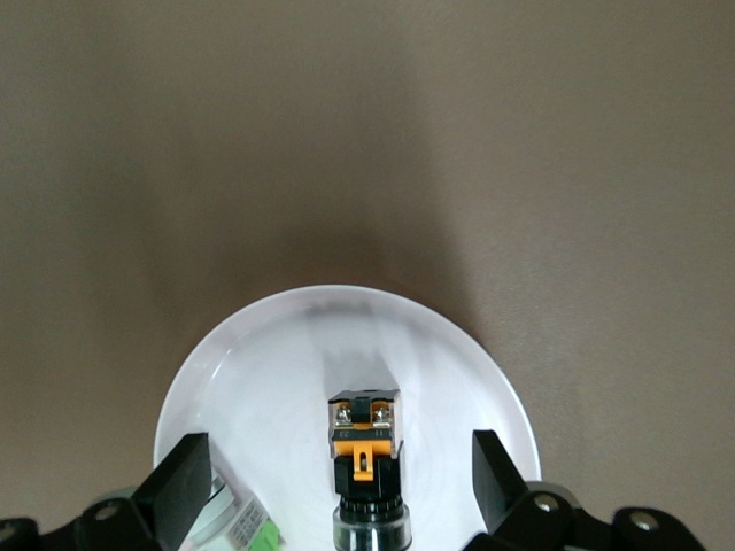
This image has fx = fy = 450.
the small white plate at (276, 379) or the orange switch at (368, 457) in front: The orange switch.
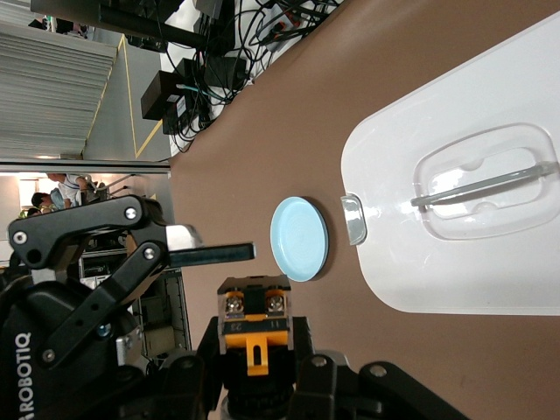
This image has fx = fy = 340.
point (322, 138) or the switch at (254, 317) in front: The switch at (254, 317).
